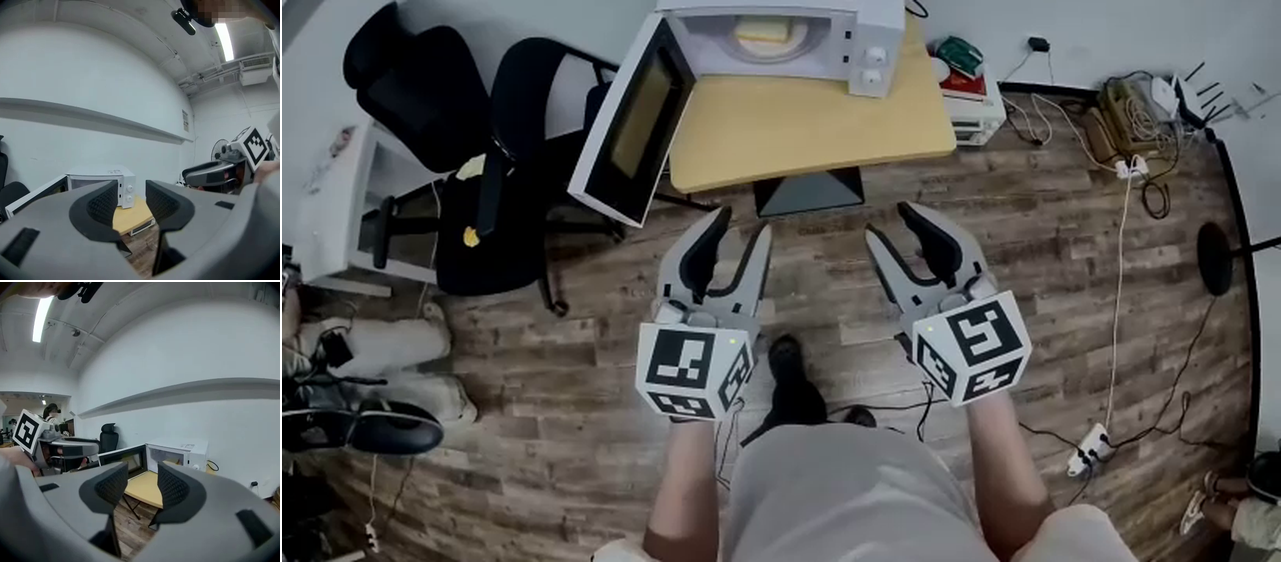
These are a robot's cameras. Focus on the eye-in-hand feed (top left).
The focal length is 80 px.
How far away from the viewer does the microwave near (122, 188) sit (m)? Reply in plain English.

Looking through the camera, the microwave near (122, 188) is about 0.488 meters away.

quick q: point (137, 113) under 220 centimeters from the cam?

yep

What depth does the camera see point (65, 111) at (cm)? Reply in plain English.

The camera is separated from point (65, 111) by 61.8 centimeters.

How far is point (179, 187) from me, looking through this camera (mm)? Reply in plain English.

The camera is separated from point (179, 187) by 82 millimeters.

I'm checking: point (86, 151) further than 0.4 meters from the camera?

yep

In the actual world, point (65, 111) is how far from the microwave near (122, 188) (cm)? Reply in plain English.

The vector from point (65, 111) to the microwave near (122, 188) has a length of 88.9 centimeters.

